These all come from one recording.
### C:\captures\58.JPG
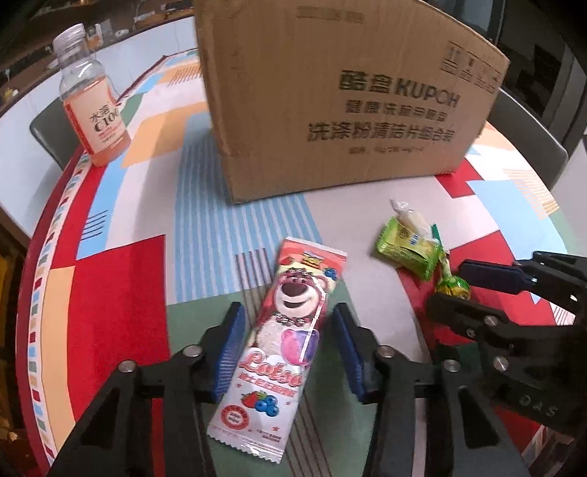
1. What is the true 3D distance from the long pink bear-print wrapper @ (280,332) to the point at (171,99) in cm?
39.7
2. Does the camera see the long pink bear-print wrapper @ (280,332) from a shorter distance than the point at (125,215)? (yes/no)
yes
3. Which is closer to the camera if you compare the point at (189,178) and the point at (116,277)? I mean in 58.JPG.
point at (116,277)
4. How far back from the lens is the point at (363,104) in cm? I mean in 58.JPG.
11.5
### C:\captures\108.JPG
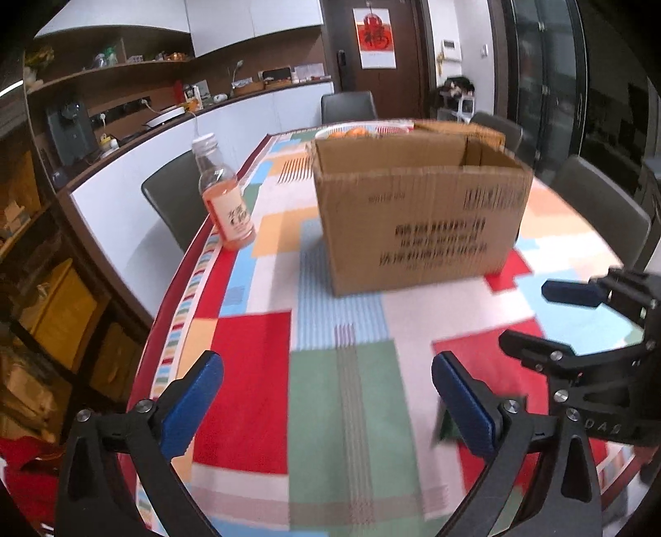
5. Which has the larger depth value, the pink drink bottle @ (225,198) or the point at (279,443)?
pink drink bottle @ (225,198)
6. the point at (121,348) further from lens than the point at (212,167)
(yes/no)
yes
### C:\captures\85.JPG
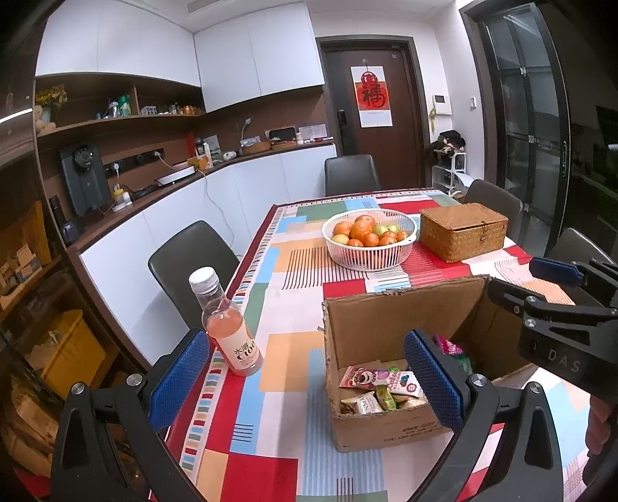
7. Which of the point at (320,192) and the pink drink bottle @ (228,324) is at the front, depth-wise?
pink drink bottle @ (228,324)
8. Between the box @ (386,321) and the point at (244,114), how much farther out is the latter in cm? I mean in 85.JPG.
156.3
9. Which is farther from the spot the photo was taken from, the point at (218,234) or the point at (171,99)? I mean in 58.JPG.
point at (171,99)
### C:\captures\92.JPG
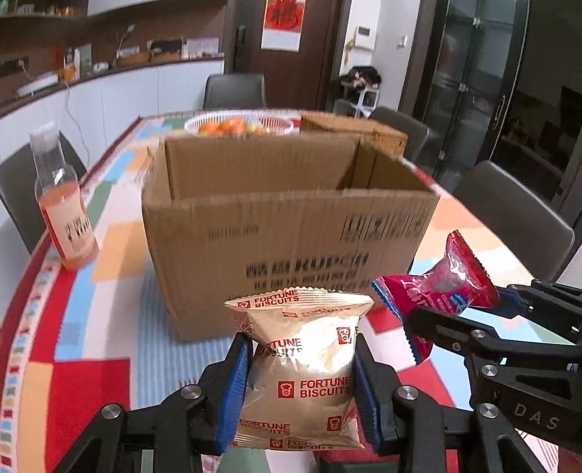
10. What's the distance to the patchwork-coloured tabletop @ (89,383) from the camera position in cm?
18.6
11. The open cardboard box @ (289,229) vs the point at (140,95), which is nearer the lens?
open cardboard box @ (289,229)
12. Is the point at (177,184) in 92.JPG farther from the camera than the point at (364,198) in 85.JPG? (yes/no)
no
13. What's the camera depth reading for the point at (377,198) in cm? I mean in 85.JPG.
105.0
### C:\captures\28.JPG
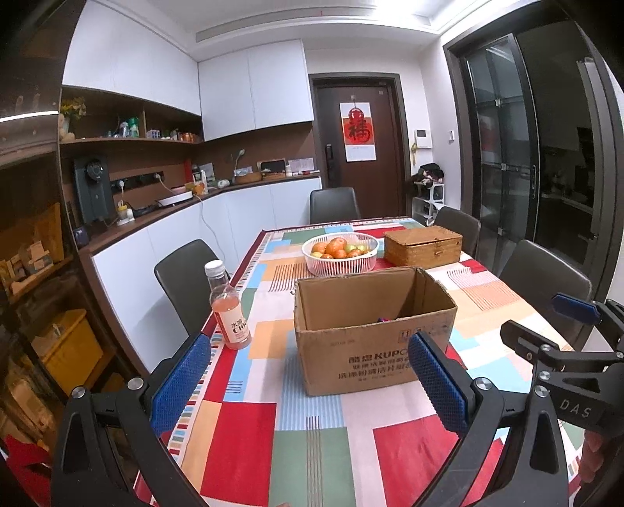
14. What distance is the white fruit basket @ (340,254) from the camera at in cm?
72.0
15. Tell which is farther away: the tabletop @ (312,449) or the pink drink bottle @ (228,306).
pink drink bottle
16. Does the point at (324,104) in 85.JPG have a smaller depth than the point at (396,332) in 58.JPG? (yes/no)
no
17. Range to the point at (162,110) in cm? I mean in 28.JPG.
125.6
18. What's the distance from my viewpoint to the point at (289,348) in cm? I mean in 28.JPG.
48.1
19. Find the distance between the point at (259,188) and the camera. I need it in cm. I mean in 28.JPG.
205.0
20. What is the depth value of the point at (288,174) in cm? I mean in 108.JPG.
62.5
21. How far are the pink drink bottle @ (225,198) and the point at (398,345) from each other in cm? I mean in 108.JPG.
31.1
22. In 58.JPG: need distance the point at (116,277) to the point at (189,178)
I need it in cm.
10.4
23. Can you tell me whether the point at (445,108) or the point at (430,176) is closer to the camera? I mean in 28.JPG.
point at (445,108)
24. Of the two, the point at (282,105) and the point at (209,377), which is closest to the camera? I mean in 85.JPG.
point at (209,377)
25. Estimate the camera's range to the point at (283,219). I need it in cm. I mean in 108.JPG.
45.3
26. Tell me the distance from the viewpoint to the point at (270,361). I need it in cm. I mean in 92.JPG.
9.7
